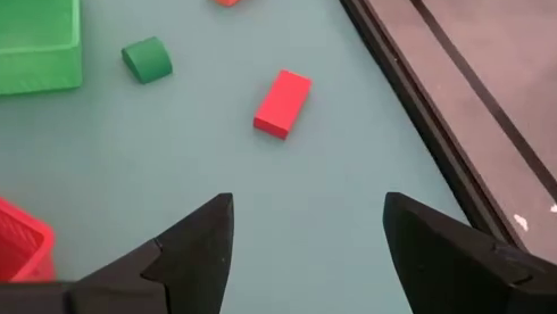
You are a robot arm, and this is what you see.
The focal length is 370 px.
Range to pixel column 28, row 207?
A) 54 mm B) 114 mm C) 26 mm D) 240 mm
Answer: D
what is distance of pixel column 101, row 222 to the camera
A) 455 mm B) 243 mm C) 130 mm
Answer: B
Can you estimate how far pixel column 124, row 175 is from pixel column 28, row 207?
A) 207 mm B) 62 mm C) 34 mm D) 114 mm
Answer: B
